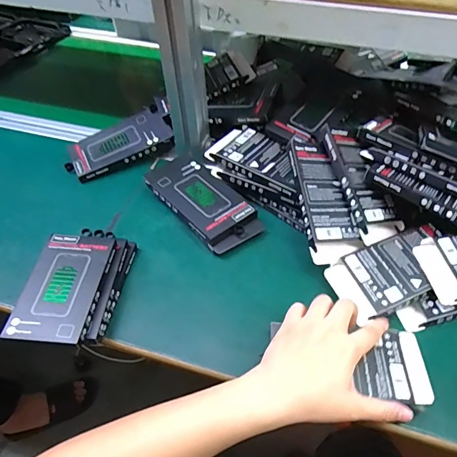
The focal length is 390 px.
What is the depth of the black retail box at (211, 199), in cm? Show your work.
Edge pixels: (162, 160), (246, 242)
Physical size ≈ 15.7 cm
Apparent size = √((246 - 162)² + (242 - 160)²) = 117 px
Depth = focal length · physical size / apparent size = 390 · 15.7 / 117 = 52.3 cm
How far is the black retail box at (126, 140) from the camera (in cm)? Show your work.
Edge pixels: (65, 169), (169, 112)
Physical size ≈ 18.2 cm
Apparent size = √((169 - 65)² + (169 - 112)²) = 119 px
Depth = focal length · physical size / apparent size = 390 · 18.2 / 119 = 59.6 cm
